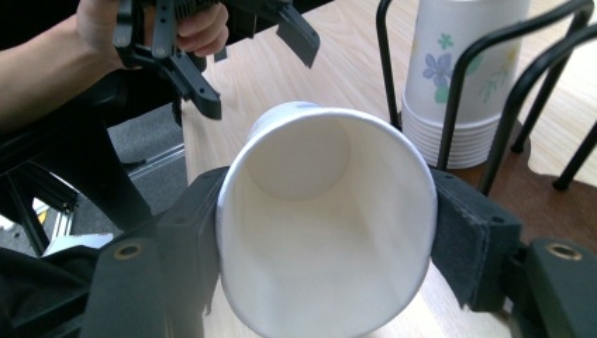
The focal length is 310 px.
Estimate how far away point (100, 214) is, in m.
1.328
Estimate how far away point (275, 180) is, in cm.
15.6
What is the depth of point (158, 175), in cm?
134.6
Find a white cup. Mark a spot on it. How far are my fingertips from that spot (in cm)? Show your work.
Where the fingertips would meet: pixel (322, 186), depth ≈ 11.2 cm
White cup: pixel (328, 200), depth ≈ 15.5 cm
Ahead = object depth − fingertip depth = 15.5 − 11.2 = 4.3 cm
Right of the fingertips ≈ 0.7 cm
Down from the fingertips ≈ 1.0 cm
Straight-line distance = √(ahead² + right² + down²) = √(4.3² + 0.7² + 1.0²) = 4.5 cm
